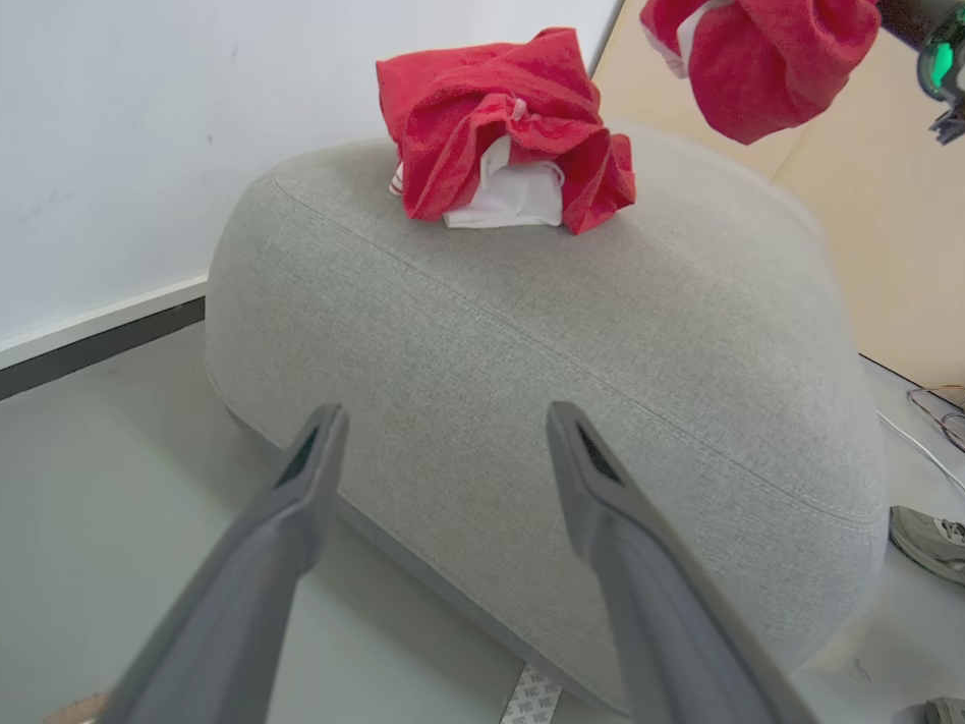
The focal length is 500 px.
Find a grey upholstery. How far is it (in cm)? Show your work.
Position in the image: (662, 320)
Endpoints: (305, 156), (866, 590)
Size in the image = sqrt((866 - 305)^2 + (590 - 156)^2) = 709 px
True size ≈ 50.0 cm
Distance = focal length * true size / size in the image = 500 * 50.0 / 709 = 35.3 cm
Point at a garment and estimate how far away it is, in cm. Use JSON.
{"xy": [467, 96], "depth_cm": 31.3}
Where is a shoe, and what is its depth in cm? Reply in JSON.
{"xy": [928, 539], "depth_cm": 75.7}
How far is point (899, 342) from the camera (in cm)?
132.0
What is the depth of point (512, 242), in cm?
36.5
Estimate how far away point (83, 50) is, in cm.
42.4
